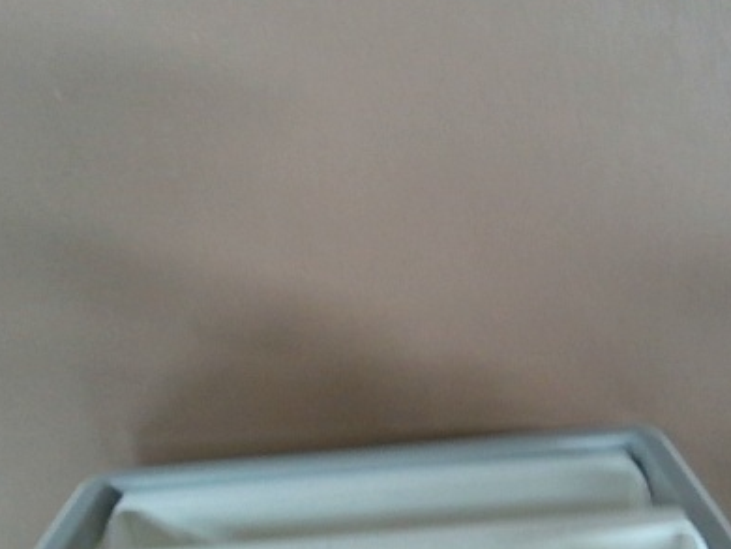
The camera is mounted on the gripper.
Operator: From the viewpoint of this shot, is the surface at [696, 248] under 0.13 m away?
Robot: No
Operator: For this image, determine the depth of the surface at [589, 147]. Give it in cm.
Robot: Its depth is about 30.9 cm.
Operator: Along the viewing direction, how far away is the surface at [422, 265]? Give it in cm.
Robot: Roughly 33.0 cm.
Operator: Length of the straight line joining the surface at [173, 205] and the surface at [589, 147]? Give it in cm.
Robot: Just about 18.2 cm.
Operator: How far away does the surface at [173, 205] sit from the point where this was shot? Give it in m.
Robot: The surface at [173, 205] sits about 0.331 m away.
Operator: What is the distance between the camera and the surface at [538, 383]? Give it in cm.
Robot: 34.3 cm or so.
